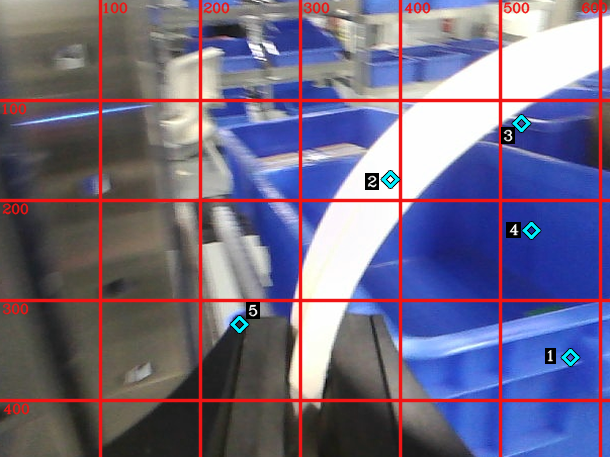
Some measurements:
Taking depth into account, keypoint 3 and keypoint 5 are 0.79 m apart.
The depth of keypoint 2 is 0.10 m.
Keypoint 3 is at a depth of 0.79 m.
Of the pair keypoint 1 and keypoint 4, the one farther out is keypoint 4.
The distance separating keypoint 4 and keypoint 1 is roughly 0.37 m.
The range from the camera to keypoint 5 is 0.11 m.
